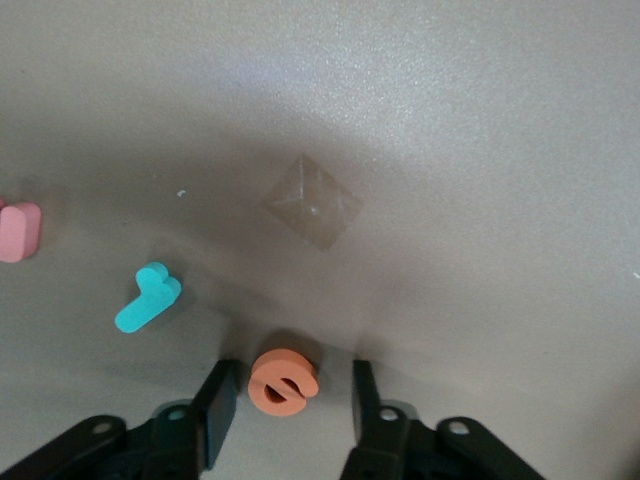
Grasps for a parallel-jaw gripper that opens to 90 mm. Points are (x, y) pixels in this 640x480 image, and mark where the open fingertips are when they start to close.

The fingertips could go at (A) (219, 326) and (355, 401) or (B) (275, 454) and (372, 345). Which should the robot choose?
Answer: A

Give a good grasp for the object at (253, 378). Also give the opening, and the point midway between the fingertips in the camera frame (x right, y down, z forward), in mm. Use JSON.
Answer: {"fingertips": [[222, 373], [344, 381]], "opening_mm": 49, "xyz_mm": [-15, 54, 153]}

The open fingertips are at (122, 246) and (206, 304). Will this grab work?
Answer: Yes

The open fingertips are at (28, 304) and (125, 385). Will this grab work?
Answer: No

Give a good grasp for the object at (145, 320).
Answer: [[122, 358], [182, 228]]

